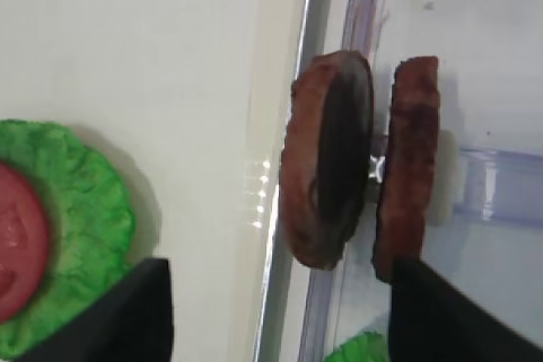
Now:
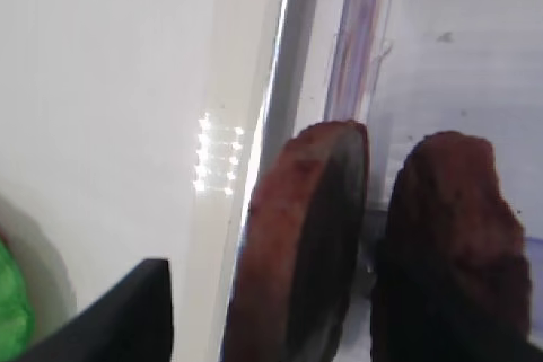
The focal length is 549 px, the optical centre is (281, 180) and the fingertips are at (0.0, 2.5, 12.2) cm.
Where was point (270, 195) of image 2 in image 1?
[304, 83]
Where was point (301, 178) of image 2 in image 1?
[324, 73]
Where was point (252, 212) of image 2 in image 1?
[293, 96]
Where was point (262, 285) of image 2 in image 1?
[301, 135]
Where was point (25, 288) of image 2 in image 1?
[129, 197]
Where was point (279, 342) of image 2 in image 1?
[312, 166]
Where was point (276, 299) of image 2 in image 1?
[309, 141]
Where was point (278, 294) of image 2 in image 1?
[311, 138]
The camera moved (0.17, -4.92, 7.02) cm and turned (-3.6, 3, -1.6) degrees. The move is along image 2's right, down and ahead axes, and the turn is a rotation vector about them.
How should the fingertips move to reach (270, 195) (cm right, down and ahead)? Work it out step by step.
Match in image 1: (304, 83)
Lens distortion: small
With the camera's turn undone = (304, 83) rotated by (3.6, -3, 1.6) degrees = (279, 47)
Parallax in y = 47 - 195 = -148 px
Pixels from centre = 47 - 180 = -133 px
Depth = (focal length * move down - pixels from centre * move ahead) / parallax = (549 * (-4.92) - (-133) * 7.02) / (-148) = (-2701.08 - (-933.66)) / (-148) = -1767.42 / (-148) = 11.9 cm
Right of the camera = (x - centre x) * depth / focal length = (270 - 281) * 11.9 / 549 = -0.2 cm
Down from the camera = (y - centre y) * depth / focal length = (195 - 180) * 11.9 / 549 = 0.3 cm
Offset = (right, down, depth) - fingertips = (-0.2, 0.3, 11.9) - (0.0, 2.5, 12.2) = (-0.2, -2.2, -0.3) cm
Between the fingers? no
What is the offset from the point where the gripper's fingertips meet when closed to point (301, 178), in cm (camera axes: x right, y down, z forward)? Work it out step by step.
Match in image 1: (324, 73)
Lens distortion: small
With the camera's turn undone = (324, 73) rotated by (3.6, -3, 1.6) degrees = (299, 38)
Parallax in y = 38 - 178 = -140 px
Pixels from centre = 38 - 180 = -142 px
Depth = (focal length * move down - pixels from centre * move ahead) / parallax = (549 * (-4.92) - (-142) * 7.02) / (-140) = (-2701.08 - (-996.84)) / (-140) = -1704.24 / (-140) = 12.2 cm
Right of the camera = (x - centre x) * depth / focal length = (301 - 281) * 12.2 / 549 = 0.4 cm
Down from the camera = (y - centre y) * depth / focal length = (178 - 180) * 12.2 / 549 = 0.0 cm
Offset = (right, down, depth) - fingertips = (0.4, 0.0, 12.2) - (0.0, 2.5, 12.2) = (0.4, -2.5, 0.0) cm
Between the fingers? no
